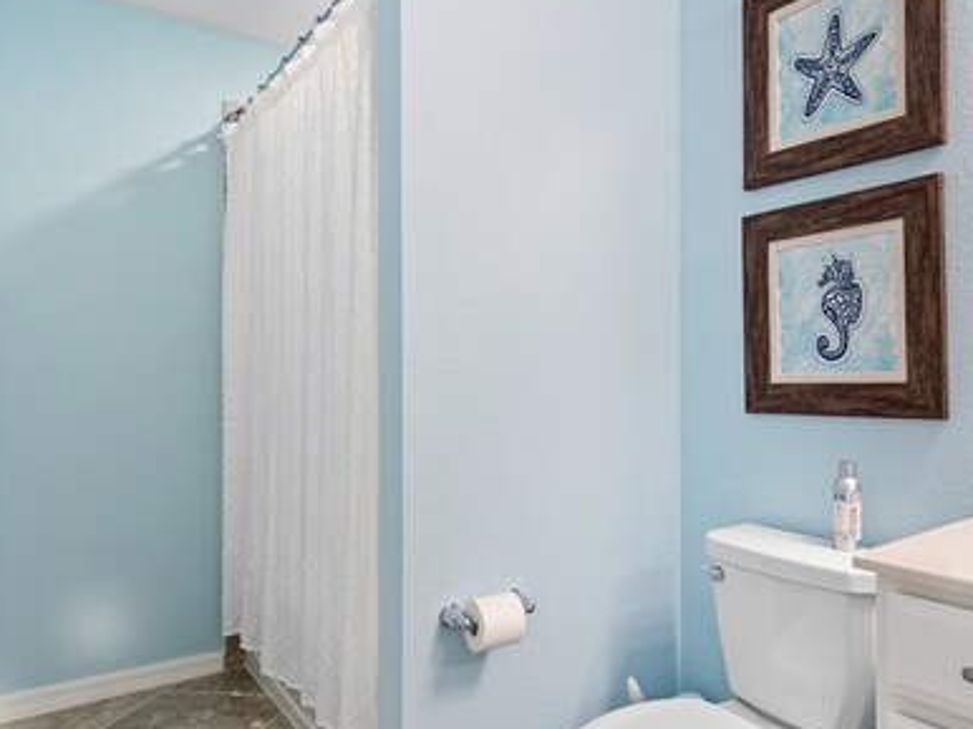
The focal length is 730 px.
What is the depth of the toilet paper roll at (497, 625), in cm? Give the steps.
Opposite edges: (467, 614), (530, 614)
Actual size ≈ 12.9 cm
Apparent size = 530 - 467 = 63 px
Distance from the camera = focal length × actual size / apparent size = 730 × 12.9 / 63 = 149.5 cm
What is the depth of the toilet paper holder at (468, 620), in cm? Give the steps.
Opposite edges: (439, 625), (533, 602)
Actual size ≈ 20.1 cm
Apparent size = √((533 - 439)² + (625 - 602)²) = 97 px
Distance from the camera = focal length × actual size / apparent size = 730 × 20.1 / 97 = 151.3 cm
